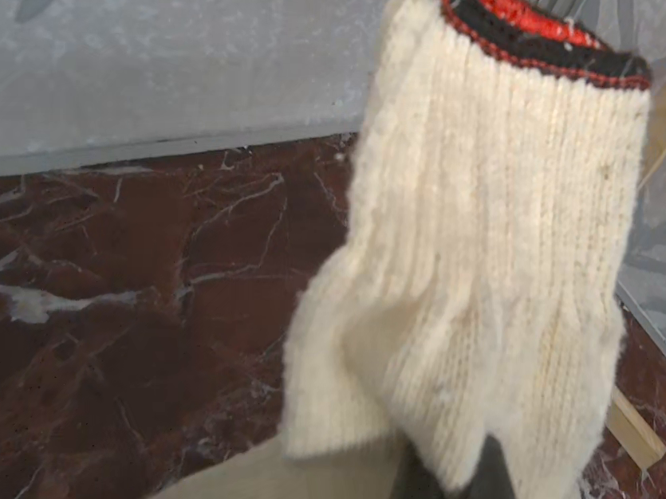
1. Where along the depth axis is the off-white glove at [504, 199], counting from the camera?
8.6 centimetres
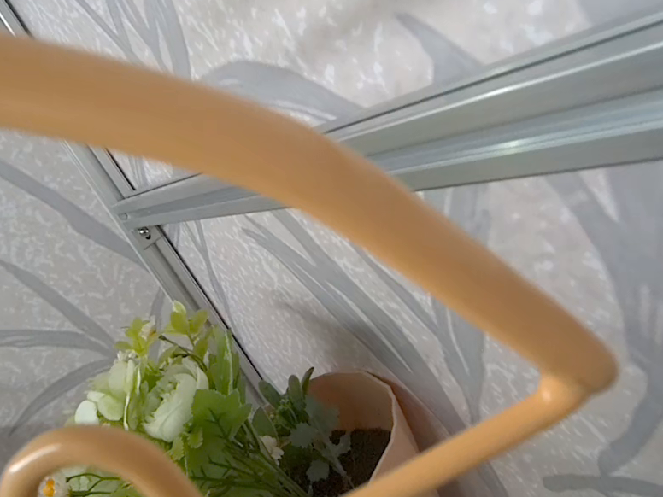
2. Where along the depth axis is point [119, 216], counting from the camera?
68.0 centimetres
